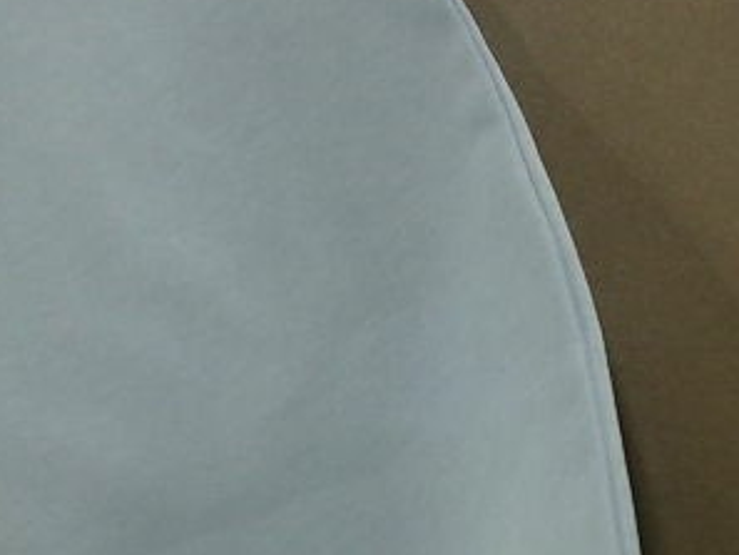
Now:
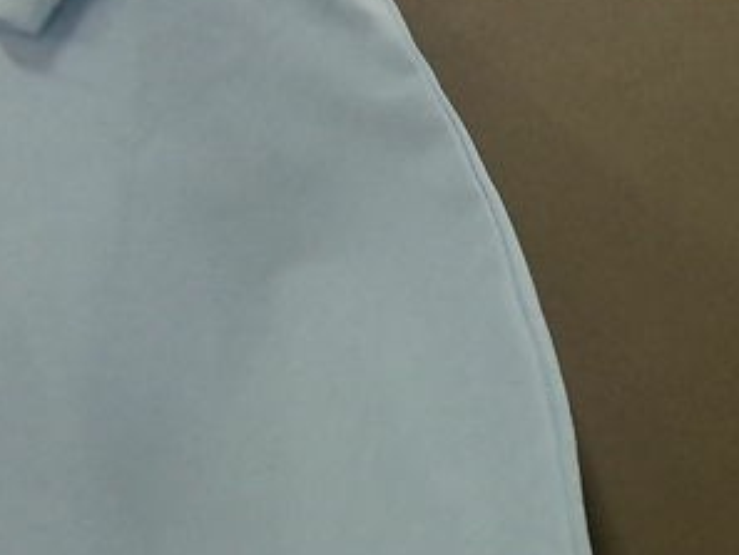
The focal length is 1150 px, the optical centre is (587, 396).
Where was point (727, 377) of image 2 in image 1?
out of view
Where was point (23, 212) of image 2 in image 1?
out of view
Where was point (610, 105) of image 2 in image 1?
out of view
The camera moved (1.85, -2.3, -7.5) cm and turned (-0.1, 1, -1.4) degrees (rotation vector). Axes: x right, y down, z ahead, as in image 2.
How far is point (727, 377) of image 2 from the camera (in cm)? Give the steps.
Match in image 1: out of view, so can't triangulate
Estimated depth ~ 31.8 cm
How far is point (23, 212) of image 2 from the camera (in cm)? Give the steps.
Match in image 1: out of view, so can't triangulate
Estimated depth ~ 35.5 cm
